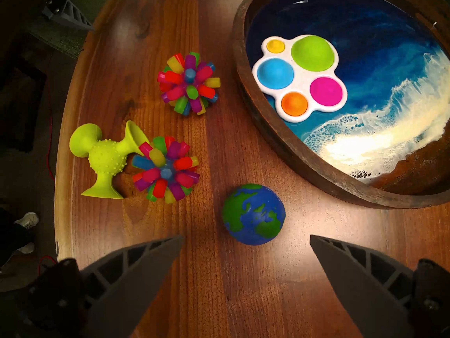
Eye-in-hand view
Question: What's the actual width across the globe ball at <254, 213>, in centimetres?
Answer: The globe ball at <254, 213> is roughly 6.2 cm across.

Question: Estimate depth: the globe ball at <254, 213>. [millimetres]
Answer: The range from the camera to the globe ball at <254, 213> is 172 mm.

